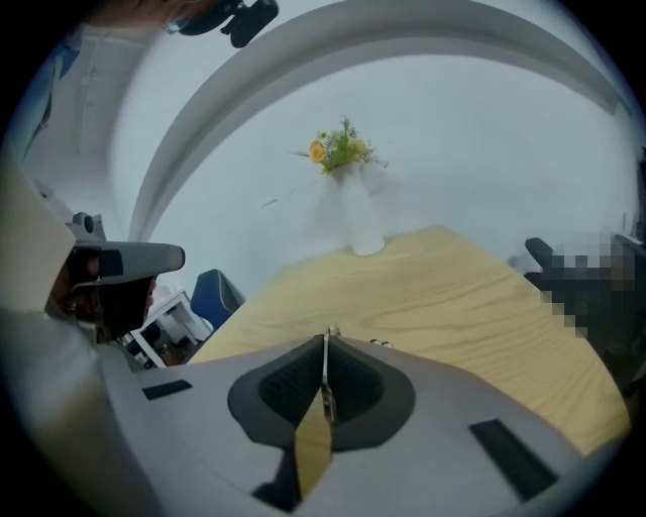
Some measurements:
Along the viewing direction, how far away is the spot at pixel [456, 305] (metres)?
0.165 m
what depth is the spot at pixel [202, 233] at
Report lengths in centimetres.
74.2 cm
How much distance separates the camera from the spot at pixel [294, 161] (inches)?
19.0 in
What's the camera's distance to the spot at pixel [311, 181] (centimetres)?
49.8 cm
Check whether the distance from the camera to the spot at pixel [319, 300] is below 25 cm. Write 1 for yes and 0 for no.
0
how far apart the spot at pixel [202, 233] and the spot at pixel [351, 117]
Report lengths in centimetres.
92.8 cm
